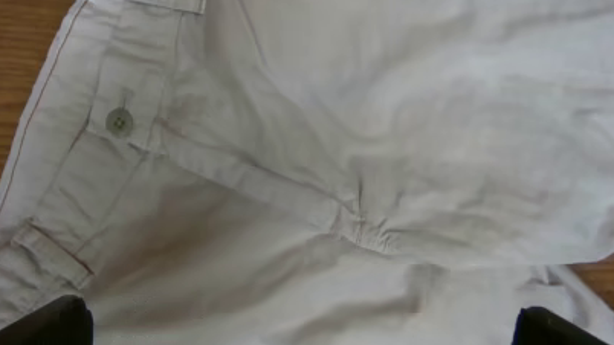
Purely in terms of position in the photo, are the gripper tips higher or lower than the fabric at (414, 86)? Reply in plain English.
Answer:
The gripper tips are lower in the photo.
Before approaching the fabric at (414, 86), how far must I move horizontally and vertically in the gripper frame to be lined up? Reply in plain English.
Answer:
It's 0.077m right and 0.042m down in the gripper's frame.
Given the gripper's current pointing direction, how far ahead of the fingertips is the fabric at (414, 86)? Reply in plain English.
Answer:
The fabric at (414, 86) is 0.265m ahead.
